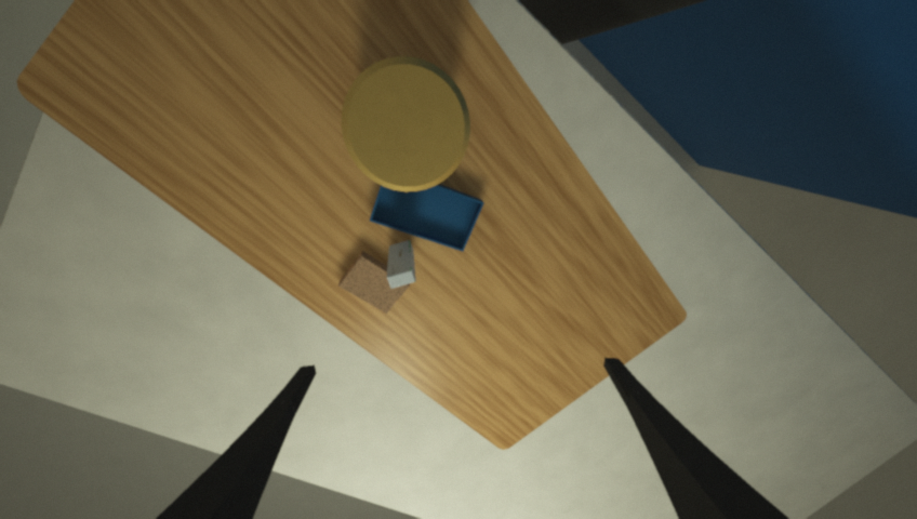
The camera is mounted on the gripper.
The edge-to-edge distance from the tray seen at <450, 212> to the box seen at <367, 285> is 3.4cm.
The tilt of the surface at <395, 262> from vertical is 0 degrees.
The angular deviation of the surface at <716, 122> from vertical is 0 degrees.
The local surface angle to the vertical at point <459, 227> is 90 degrees.
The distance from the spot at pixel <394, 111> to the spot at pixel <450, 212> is 14.9cm.
